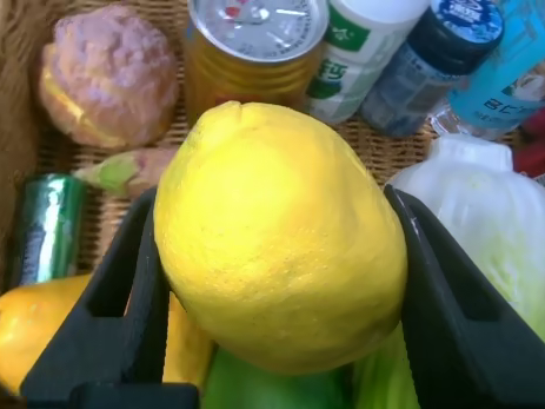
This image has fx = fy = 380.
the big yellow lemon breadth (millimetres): 76
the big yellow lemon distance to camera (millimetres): 83
